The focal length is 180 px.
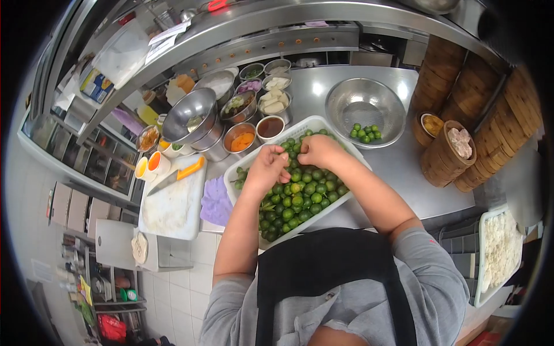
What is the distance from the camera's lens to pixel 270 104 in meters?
0.58

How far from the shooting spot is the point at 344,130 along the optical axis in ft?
1.75

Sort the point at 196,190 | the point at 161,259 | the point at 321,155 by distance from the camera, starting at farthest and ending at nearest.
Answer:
the point at 161,259 > the point at 196,190 > the point at 321,155

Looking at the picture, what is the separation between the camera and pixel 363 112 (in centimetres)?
53.3

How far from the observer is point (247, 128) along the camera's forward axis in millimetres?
610

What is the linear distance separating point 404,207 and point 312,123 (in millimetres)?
354

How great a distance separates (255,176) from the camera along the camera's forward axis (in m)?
0.34

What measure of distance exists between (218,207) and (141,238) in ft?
3.72

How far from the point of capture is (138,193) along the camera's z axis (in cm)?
124.8

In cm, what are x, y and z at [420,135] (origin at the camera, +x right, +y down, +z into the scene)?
(50.7, -15.7, 47.1)

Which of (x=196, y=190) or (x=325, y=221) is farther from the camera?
(x=196, y=190)

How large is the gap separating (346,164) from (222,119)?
45.1 cm

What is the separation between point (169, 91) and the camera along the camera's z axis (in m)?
0.58

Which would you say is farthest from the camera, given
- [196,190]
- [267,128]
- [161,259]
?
[161,259]

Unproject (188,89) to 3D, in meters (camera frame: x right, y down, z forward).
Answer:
(-0.379, -0.381, 0.609)

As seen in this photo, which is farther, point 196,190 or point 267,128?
point 267,128

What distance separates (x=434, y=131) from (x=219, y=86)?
84.6cm

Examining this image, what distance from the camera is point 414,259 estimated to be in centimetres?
18.0

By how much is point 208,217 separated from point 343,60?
211.8 cm

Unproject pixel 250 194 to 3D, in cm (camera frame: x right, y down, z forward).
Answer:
(-5.2, 2.9, 33.3)

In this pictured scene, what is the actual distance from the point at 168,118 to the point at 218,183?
0.981 ft

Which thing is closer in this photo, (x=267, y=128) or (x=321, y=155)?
(x=321, y=155)

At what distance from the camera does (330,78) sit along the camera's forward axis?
150.4cm
